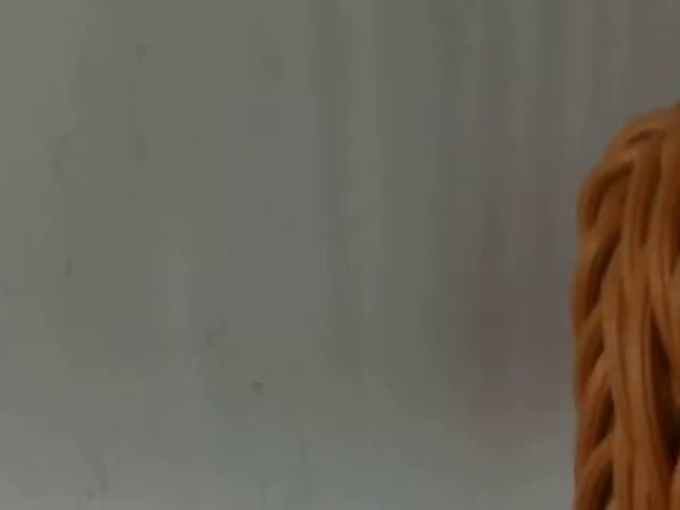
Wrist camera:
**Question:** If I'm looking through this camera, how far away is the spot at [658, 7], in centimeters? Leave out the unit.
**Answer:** 26.5

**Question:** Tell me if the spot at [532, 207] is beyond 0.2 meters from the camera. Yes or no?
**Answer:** Yes

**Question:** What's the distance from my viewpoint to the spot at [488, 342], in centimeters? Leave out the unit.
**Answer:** 25.4

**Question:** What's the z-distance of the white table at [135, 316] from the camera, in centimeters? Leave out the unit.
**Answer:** 21.3

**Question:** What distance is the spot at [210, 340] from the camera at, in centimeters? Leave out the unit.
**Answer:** 22.1

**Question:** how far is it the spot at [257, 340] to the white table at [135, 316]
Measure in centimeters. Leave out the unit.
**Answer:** 2.8

